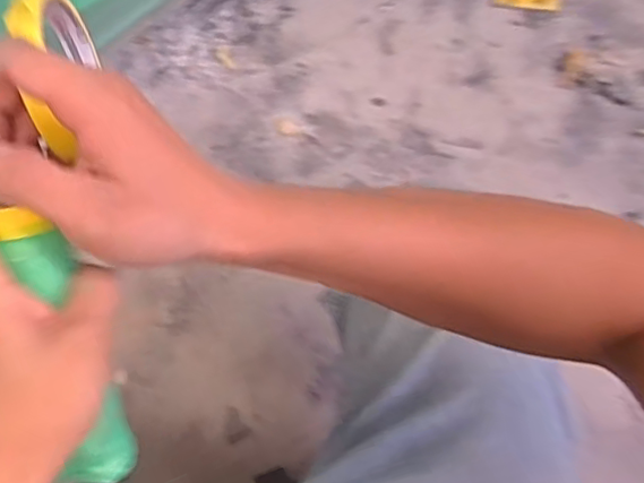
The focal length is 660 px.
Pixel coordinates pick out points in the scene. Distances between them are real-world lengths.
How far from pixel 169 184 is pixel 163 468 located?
650 millimetres

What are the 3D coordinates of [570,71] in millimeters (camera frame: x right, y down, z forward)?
(375, -273, 1162)

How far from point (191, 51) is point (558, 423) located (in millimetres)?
712

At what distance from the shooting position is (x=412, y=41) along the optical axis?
3.671 ft

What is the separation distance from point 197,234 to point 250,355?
2.109ft

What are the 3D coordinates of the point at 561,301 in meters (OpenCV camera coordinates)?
(0.106, 0.027, 0.350)

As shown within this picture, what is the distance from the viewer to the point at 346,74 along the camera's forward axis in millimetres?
1068

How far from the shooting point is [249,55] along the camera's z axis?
3.402ft

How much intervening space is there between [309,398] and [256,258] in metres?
0.62

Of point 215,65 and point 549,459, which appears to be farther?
point 215,65

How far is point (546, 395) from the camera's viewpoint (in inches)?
24.79

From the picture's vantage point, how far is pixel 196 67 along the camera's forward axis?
1012mm

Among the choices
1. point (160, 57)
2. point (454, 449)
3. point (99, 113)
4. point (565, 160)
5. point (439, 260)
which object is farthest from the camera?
point (565, 160)

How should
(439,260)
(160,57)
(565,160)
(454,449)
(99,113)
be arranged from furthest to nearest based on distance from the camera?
(565,160)
(160,57)
(454,449)
(439,260)
(99,113)

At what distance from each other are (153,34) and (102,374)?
843mm

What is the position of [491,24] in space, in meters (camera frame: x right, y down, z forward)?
(0.261, -0.356, 1.154)

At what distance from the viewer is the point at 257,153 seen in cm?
99.2

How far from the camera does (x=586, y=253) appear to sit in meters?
0.36

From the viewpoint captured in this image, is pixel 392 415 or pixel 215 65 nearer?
pixel 392 415

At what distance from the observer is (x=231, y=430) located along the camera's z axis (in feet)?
2.86

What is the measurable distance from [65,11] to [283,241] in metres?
0.17

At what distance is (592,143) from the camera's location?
112.1cm

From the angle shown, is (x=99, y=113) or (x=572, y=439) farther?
(x=572, y=439)
